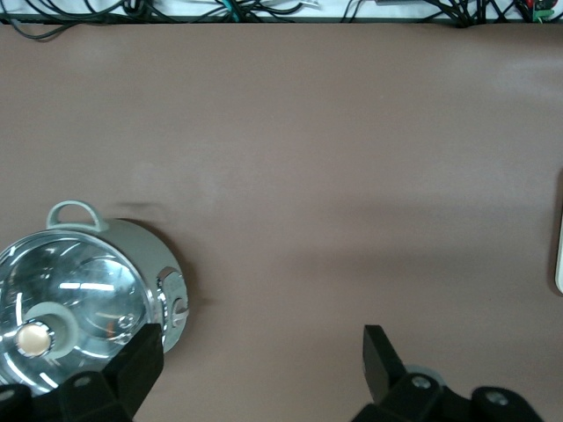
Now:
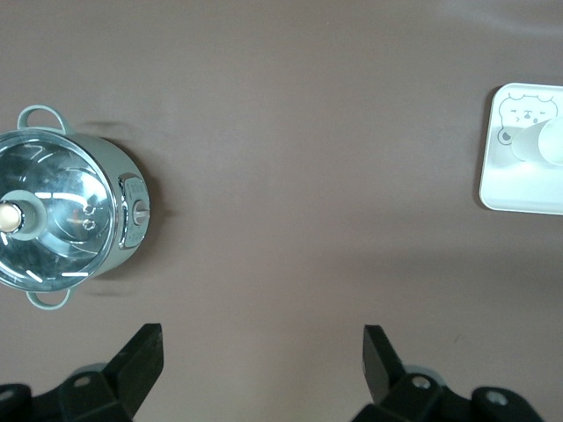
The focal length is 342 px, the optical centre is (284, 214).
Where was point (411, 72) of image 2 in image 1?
[474, 148]
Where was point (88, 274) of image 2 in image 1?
hidden
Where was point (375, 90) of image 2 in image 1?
[434, 167]
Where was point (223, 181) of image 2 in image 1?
[267, 267]
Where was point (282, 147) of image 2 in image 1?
[332, 229]
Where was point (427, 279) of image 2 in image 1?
[497, 374]
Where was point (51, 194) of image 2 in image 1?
[79, 285]
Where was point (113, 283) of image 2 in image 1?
hidden
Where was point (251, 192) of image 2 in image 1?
[297, 279]
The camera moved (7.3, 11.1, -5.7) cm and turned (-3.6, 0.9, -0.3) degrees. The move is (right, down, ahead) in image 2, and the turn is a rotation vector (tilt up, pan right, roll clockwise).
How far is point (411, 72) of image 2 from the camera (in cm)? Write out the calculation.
Same point in image 1: (474, 148)
Lens distortion: small
With the camera's turn undone = (474, 148) rotated by (3.6, -0.9, 0.3) degrees = (470, 127)
Shift in x = 470 - 411 = 59 px
Pixels from centre = 470 - 284 = 186 px
Depth = (focal length · move right - pixels from centre · move ahead) / shift = (342 · 7.3 - 186 · (-5.7)) / 59 = (2496.6 - (-1060.2)) / 59 = 3556.8 / 59 = 60.3 cm
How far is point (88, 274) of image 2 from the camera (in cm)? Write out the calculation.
Same point in image 1: hidden, so can't triangulate
Depth ≈ 51.5 cm
